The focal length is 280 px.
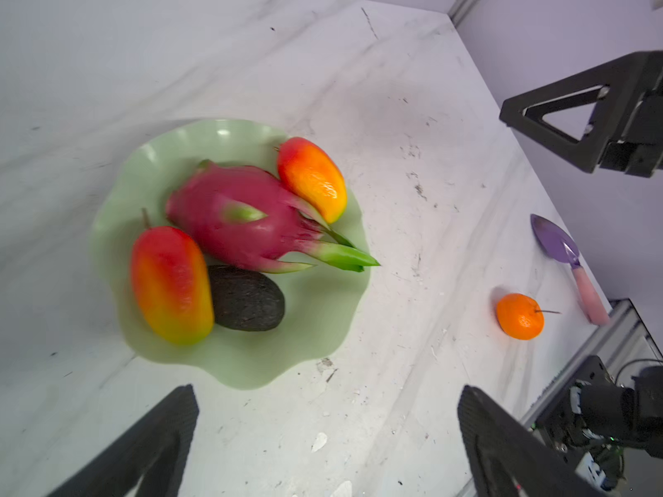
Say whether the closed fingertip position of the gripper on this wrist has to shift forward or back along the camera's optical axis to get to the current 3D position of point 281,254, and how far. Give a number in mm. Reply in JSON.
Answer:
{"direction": "forward", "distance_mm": 148}

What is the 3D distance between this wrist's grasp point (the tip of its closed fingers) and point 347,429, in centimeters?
22.6

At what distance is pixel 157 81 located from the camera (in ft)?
1.039

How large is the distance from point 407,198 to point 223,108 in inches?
10.74

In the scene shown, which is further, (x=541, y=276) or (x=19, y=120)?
(x=541, y=276)

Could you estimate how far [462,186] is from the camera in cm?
48.1

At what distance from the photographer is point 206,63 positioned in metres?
0.349

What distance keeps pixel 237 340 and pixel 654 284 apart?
76.5 centimetres

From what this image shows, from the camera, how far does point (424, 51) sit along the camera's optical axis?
0.565 m

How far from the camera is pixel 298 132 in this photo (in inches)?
14.78

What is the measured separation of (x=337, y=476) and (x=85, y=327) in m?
0.254

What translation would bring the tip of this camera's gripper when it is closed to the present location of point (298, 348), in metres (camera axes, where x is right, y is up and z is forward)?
(-0.027, -0.029, 0.143)

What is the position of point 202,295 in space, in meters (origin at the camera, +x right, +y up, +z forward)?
(-0.090, -0.031, 0.196)

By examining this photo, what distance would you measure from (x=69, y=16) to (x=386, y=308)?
46.8cm

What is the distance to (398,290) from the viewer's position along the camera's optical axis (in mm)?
362

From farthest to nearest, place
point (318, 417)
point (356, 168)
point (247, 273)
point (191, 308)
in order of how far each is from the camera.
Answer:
1. point (356, 168)
2. point (318, 417)
3. point (247, 273)
4. point (191, 308)

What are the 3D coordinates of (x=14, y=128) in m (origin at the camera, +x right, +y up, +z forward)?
(-0.285, 0.101, 0.249)

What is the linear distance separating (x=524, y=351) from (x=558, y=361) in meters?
0.077

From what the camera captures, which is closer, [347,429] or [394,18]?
[347,429]

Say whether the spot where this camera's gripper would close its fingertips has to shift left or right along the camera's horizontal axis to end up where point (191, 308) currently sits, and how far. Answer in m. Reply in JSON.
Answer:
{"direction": "left", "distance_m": 0.093}

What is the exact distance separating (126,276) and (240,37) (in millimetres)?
350

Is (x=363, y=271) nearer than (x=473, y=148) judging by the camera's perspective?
Yes

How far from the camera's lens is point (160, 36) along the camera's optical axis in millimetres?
335

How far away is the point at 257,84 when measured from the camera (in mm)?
372

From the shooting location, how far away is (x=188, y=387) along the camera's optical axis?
0.305 feet

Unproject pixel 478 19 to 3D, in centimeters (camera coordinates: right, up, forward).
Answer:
(35.8, 52.2, 67.2)

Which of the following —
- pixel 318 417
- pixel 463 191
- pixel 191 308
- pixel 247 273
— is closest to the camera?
pixel 191 308
